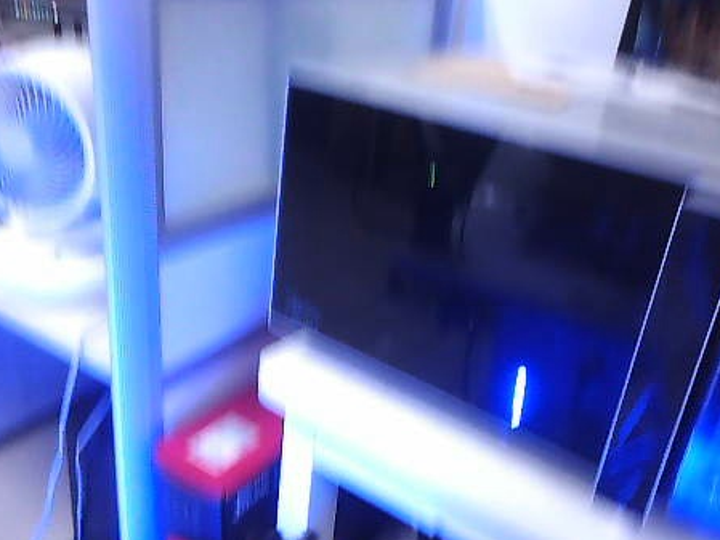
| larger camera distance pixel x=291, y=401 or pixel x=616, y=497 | pixel x=291, y=401 |
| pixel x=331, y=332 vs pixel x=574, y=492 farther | pixel x=331, y=332 |
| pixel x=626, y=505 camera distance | 53.7cm |
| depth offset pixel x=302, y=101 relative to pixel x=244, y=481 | -16.0cm |
